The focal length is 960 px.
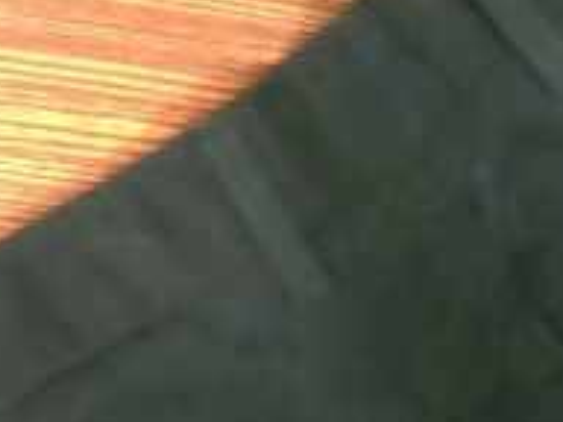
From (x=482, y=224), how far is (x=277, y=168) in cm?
5.6

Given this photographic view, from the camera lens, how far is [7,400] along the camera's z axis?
0.224 meters

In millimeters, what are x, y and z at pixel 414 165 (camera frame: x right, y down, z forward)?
(32, -11, 255)

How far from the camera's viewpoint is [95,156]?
0.232 meters

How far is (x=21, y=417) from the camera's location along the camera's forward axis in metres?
0.225

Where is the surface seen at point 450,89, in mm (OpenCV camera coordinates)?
(40, -30, 256)

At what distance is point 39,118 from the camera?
227 millimetres

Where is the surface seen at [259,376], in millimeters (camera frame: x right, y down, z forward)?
(-6, 42, 245)

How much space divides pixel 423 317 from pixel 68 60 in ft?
0.367

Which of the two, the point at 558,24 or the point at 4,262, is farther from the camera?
the point at 558,24

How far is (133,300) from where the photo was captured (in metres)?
0.234

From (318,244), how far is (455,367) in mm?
50

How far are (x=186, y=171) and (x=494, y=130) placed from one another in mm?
80

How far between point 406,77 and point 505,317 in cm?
6.8

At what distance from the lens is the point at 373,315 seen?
25.4cm

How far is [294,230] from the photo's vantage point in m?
0.245

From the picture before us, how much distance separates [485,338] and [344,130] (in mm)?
67

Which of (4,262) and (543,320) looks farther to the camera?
(543,320)

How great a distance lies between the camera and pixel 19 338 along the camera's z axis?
22.5cm

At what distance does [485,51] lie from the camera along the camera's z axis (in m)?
0.259
